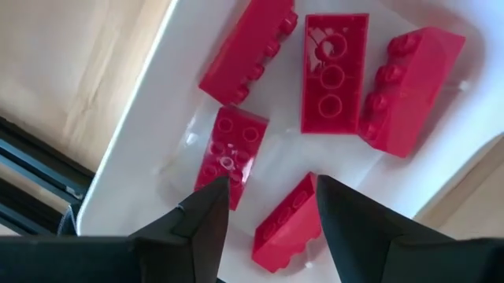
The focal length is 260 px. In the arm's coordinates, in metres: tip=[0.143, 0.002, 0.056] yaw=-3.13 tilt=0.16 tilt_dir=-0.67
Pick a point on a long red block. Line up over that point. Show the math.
Long red block: pixel (239, 130)
Spot straight below the gripper: (281, 146)
Error right in the image ≈ -0.025 m
Error up in the image ≈ 0.015 m
Image right, in the arm's axes = (cos(yaw), sin(yaw)) = (cos(-3.13), sin(-3.13)) = (-1.000, -0.012)
Image up, in the arm's axes = (-sin(yaw), cos(yaw)) = (0.012, -1.000)
Move = error right * image right + error up * image up = -0.025 * (-1.000, -0.012) + 0.015 * (0.012, -1.000) = (0.025, -0.015) m
Goal = tip + move = (0.143, 0.002) + (0.025, -0.015) = (0.168, -0.013) m
Length of the move = sqrt(0.025^2 + (-0.015)^2) = 0.029 m
Lined up already (within 0.02 m)? 0.029 >= 0.02, so no
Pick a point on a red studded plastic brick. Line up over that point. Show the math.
Red studded plastic brick: pixel (266, 23)
Spot straight below the gripper: (281, 146)
Error right in the image ≈ -0.007 m
Error up in the image ≈ 0.073 m
Image right, in the arm's axes = (cos(yaw), sin(yaw)) = (cos(-3.13), sin(-3.13)) = (-1.000, -0.012)
Image up, in the arm's axes = (-sin(yaw), cos(yaw)) = (0.012, -1.000)
Move = error right * image right + error up * image up = -0.007 * (-1.000, -0.012) + 0.073 * (0.012, -1.000) = (0.008, -0.073) m
Goal = tip + move = (0.143, 0.002) + (0.008, -0.073) = (0.151, -0.071) m
Length of the move = sqrt(0.008^2 + (-0.073)^2) = 0.073 m
Lined up already (within 0.02 m)? 0.073 >= 0.02, so no
